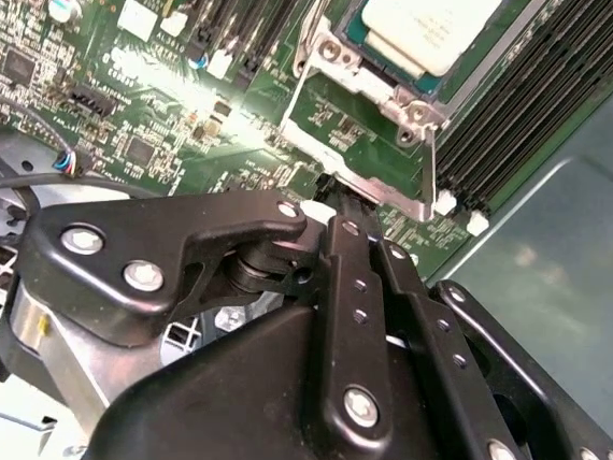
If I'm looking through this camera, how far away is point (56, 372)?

Approx. 74 mm

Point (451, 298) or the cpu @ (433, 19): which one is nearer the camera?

Point (451, 298)

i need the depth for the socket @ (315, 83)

Approx. 185 mm

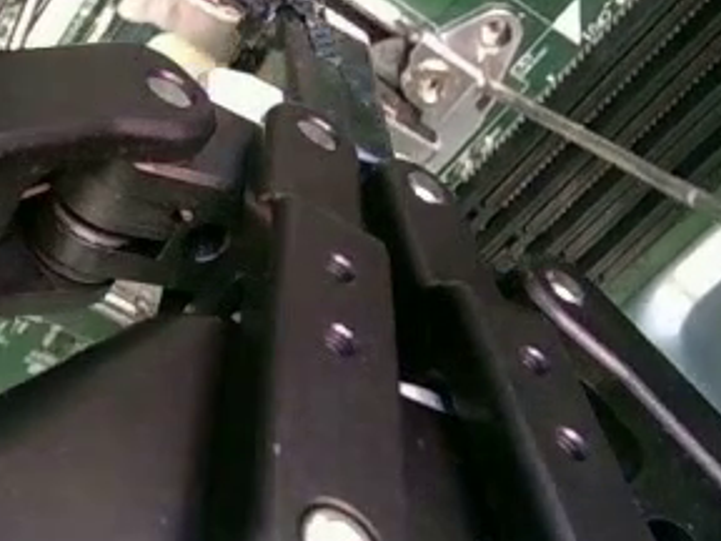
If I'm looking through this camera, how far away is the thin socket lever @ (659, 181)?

Approx. 134 mm

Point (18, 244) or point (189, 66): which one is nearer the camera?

Point (18, 244)

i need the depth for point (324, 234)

Approx. 101 mm

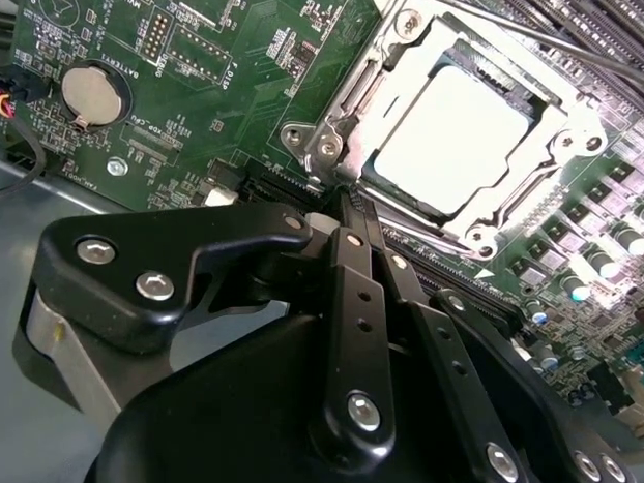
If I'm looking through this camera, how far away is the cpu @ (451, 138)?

Approx. 142 mm

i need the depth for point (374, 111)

Approx. 139 mm

